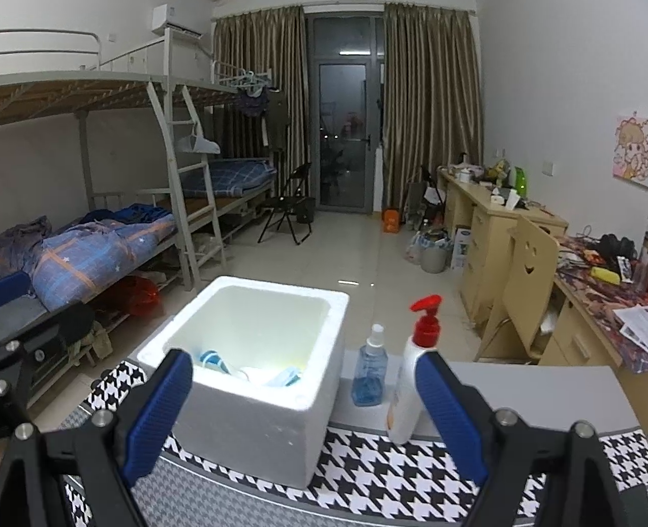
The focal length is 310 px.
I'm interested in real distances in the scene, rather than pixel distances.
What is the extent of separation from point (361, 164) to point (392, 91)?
3.355ft

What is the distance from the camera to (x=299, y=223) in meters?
3.567

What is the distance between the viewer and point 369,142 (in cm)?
365.6

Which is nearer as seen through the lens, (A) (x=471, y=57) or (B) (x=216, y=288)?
(B) (x=216, y=288)

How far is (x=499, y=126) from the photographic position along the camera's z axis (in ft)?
8.445

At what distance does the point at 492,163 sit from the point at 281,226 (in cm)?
247.7

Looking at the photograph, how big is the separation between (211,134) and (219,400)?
407.5 centimetres

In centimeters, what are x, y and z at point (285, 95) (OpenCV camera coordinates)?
(-43.9, -203.7, 336.6)

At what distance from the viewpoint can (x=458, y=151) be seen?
331.1 centimetres

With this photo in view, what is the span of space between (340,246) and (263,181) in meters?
1.215

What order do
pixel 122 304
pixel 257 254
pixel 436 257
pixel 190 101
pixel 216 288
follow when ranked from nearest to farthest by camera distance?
1. pixel 216 288
2. pixel 122 304
3. pixel 190 101
4. pixel 436 257
5. pixel 257 254

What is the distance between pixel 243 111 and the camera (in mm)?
2625

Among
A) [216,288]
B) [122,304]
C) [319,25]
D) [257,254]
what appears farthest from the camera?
[319,25]

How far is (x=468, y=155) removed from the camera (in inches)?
127.83

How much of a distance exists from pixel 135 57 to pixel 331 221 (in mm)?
2894

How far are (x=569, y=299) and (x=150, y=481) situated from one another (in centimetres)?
105.9

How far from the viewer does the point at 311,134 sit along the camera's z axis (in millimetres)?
3682

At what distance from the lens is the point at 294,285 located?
2.287 meters

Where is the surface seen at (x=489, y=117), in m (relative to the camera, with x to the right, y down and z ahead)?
(1.864, -1.609, 2.835)

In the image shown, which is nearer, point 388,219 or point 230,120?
point 388,219

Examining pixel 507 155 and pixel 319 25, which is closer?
pixel 507 155

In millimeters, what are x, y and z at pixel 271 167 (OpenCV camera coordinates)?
(-614, -1151, 3561)

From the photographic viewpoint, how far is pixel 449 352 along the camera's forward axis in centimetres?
162.2
